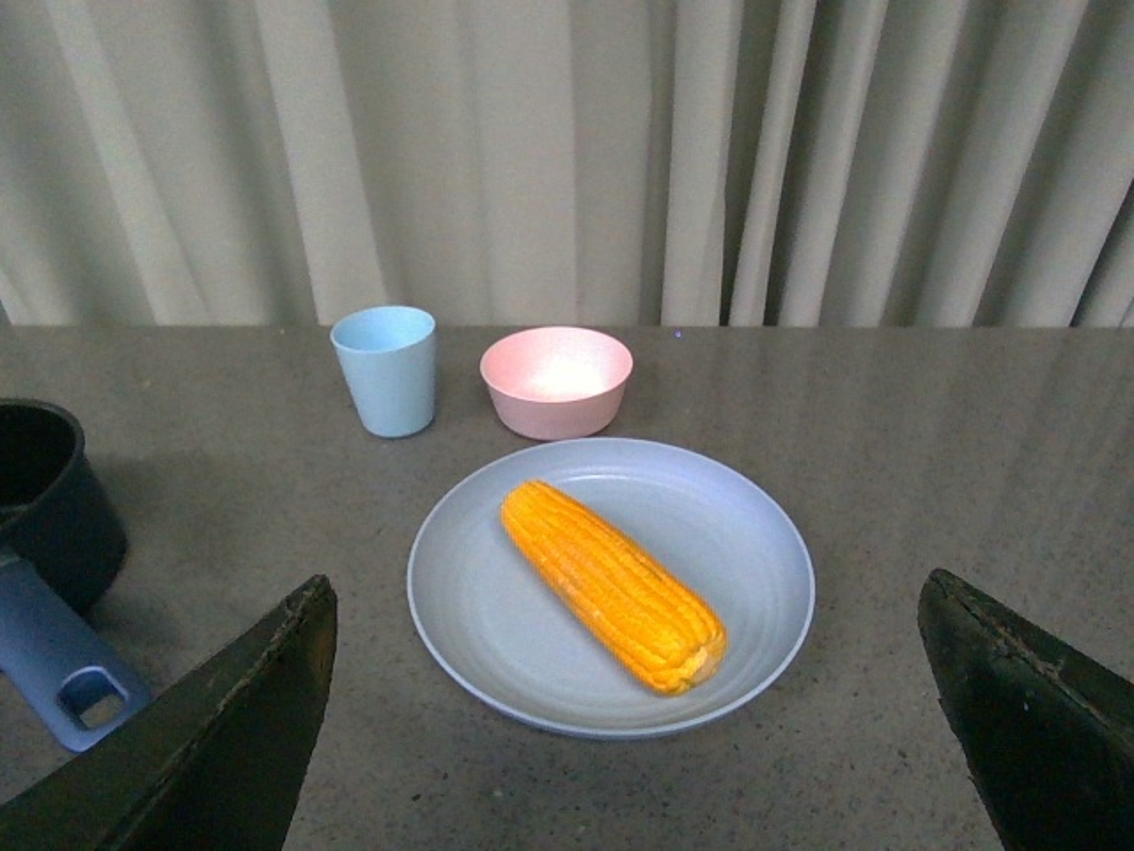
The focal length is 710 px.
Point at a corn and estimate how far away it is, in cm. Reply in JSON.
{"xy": [651, 621], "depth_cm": 33.5}
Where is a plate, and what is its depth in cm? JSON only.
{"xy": [489, 621], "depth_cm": 38.5}
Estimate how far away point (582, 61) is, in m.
0.563
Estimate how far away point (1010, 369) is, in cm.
63.0
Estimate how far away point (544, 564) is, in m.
0.383
